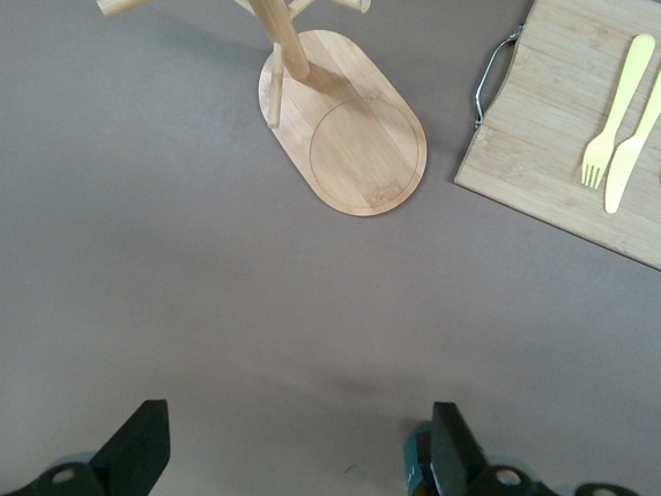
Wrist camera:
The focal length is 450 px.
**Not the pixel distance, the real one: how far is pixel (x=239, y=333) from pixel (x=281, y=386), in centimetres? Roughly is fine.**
Roughly 8 centimetres

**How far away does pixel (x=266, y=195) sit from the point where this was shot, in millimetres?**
Roughly 519 millimetres

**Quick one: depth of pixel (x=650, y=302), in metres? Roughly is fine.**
Roughly 0.49 metres

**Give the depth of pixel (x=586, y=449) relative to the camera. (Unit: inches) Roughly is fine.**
Roughly 20 inches

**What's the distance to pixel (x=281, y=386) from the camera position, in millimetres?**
Roughly 534 millimetres

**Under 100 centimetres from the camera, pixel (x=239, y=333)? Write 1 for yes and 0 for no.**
1

